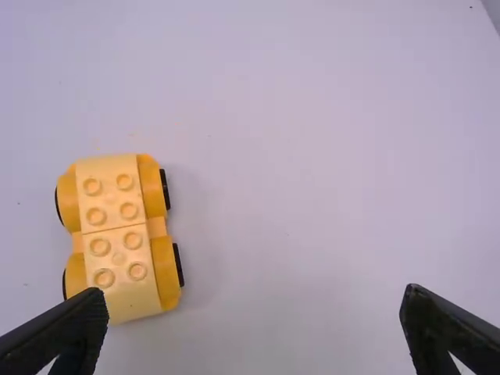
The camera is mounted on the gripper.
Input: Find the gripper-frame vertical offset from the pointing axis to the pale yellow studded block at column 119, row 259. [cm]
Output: 2.5 centimeters down
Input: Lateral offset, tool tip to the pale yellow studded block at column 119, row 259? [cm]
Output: 6.7 centimeters left
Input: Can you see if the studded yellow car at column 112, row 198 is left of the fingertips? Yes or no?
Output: yes
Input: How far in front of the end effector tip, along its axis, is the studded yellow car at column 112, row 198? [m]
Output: 0.073 meters
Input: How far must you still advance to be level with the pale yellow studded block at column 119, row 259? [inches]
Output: 2.1 inches
